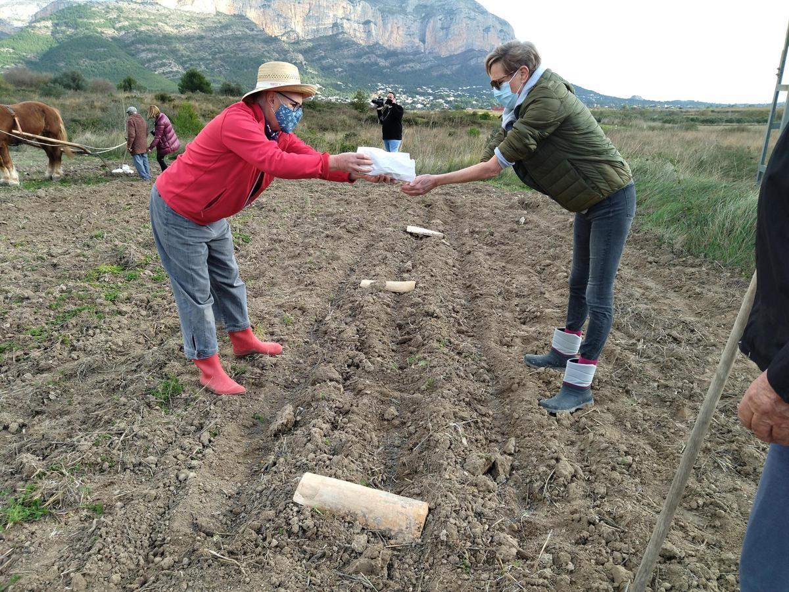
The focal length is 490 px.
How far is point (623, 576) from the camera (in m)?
2.100
